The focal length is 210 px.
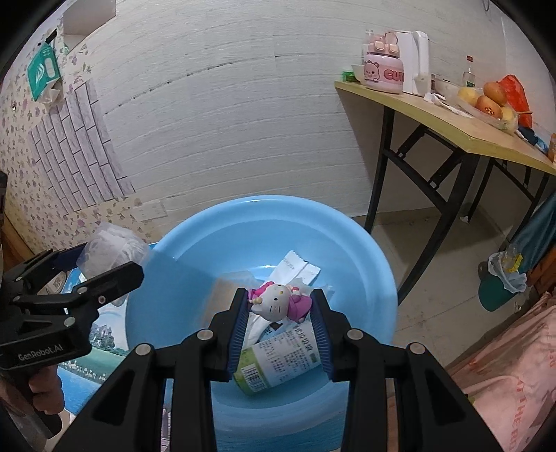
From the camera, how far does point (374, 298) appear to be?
0.167 metres

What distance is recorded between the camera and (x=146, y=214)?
35.17 inches

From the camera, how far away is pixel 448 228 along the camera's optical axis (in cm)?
43.1

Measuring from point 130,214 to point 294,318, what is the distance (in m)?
1.090

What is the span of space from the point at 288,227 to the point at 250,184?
643 mm

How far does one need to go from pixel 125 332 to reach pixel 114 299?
0.081m

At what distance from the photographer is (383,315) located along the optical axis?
14.4 centimetres

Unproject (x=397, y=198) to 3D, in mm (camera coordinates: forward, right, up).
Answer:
(978, 622, 211)

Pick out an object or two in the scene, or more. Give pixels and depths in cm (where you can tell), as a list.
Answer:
- basin [264, 223]: 27.4 cm
- table [452, 132]
- bottle [278, 358]: 16.9 cm

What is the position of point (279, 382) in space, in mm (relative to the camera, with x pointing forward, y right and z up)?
(165, 1, -134)

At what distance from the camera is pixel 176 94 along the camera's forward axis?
550 millimetres

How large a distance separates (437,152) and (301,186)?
0.726m

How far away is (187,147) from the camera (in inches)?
27.84

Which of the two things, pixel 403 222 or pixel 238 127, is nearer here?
pixel 238 127

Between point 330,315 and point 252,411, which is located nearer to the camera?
point 330,315

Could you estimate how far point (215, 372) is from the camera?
0.064 meters

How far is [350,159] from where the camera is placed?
81.5 centimetres
